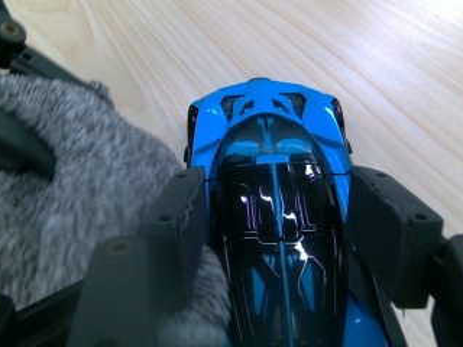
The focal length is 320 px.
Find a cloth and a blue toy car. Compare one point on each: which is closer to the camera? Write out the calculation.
Cloth: pixel (28, 224), depth: about 9.0 cm
Blue toy car: pixel (269, 148), depth: about 11.1 cm
Compare the depths: 9.0 < 11.1
Closer: cloth
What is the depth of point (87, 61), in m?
0.192
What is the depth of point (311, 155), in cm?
10.2
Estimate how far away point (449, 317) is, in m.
0.062
